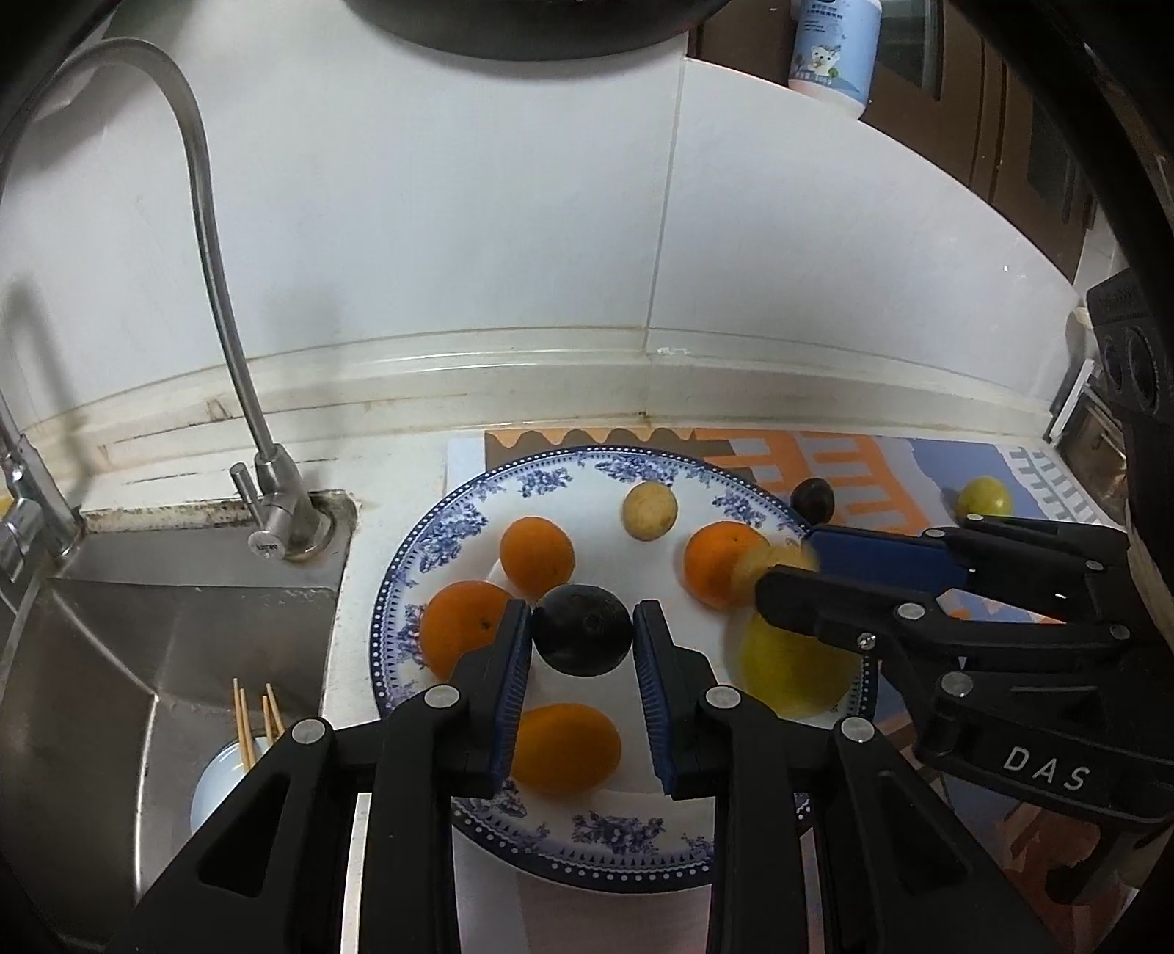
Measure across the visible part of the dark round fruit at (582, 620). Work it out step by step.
True size ~ 2.4 cm
Edges: (576, 675), (587, 585)
Apparent size = sqrt((587 - 576)**2 + (675 - 585)**2) = 91 px
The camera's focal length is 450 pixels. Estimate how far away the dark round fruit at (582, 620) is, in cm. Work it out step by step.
Depth = focal length * true size / apparent size = 450 * 2.4 / 91 = 11.9 cm
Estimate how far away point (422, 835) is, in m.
0.045
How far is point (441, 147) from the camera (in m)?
0.177
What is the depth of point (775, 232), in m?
0.237
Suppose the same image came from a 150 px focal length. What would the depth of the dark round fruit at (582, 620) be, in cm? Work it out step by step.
Depth = focal length * true size / apparent size = 150 * 2.4 / 91 = 4.0 cm
